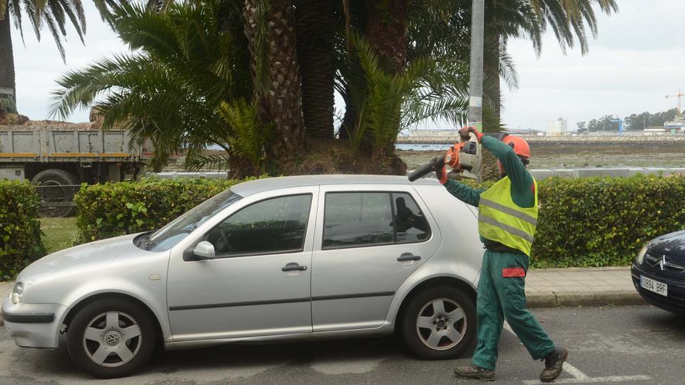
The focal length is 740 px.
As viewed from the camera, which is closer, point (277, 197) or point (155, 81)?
point (277, 197)

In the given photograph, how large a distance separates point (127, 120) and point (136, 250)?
6999 millimetres

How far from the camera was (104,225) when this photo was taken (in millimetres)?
8579

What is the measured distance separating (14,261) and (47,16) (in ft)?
66.4

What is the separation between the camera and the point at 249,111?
10.7m

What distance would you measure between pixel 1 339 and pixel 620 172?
18108 millimetres

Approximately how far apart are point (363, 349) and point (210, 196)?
340 centimetres

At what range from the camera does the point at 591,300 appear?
25.7ft

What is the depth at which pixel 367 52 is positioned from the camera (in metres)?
11.1

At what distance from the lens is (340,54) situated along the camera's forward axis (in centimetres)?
1254

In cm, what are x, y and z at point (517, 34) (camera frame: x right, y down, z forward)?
(472, -426, 1993)

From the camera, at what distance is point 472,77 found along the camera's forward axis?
28.5 ft

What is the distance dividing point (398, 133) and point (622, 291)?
4.32 m

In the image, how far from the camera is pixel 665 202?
9.48 meters

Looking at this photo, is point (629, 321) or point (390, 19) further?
point (390, 19)

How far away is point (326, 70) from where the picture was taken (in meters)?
12.0

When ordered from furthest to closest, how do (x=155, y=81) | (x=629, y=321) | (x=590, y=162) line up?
(x=590, y=162) > (x=155, y=81) > (x=629, y=321)

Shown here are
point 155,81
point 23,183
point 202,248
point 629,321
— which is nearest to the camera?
point 202,248

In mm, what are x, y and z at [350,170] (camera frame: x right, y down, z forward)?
(132, -338, 11556)

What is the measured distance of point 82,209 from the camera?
8.63m

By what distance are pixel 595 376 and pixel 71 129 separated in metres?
16.8

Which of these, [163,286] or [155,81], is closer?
[163,286]

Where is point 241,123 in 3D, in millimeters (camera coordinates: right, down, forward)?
(-1442, -983, 10701)
